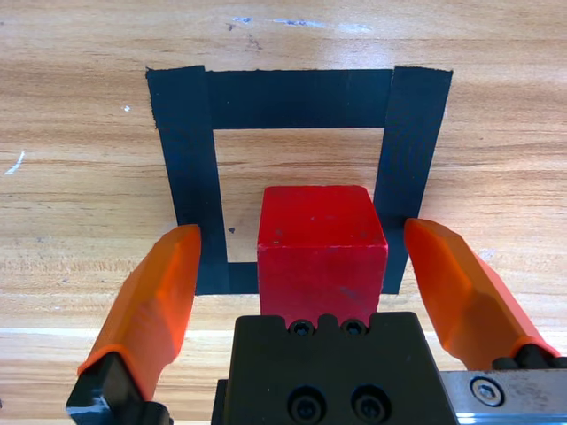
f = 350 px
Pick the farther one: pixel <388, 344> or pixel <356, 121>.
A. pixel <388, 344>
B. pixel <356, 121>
B
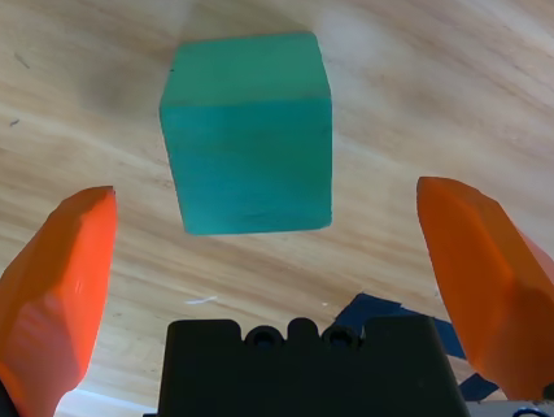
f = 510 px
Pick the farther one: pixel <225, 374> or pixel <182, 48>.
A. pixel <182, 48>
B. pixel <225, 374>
A
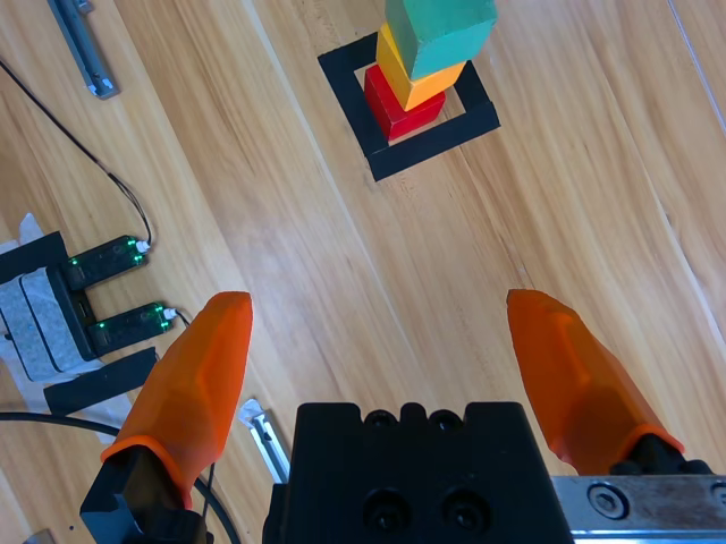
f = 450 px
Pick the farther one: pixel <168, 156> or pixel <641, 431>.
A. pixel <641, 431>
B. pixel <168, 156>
B
